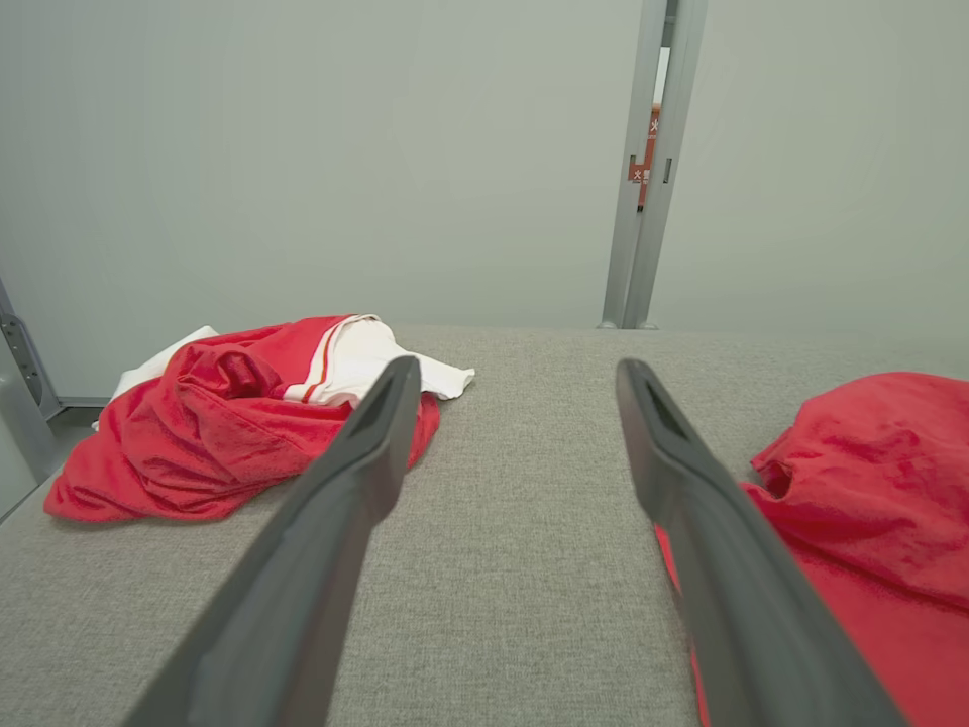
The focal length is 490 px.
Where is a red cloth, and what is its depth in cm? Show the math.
Position in the image: (200, 440)
Edges: (183, 347), (216, 518)
Span in pixels = √((216 − 183)² + (518 − 347)²) = 174 px
Physical span ≈ 9.6 cm
Distance from the camera = focal length × physical span / span in pixels = 490 × 9.6 / 174 = 27.0 cm
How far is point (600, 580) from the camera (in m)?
0.24
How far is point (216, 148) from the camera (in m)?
0.67
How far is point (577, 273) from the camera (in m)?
0.77
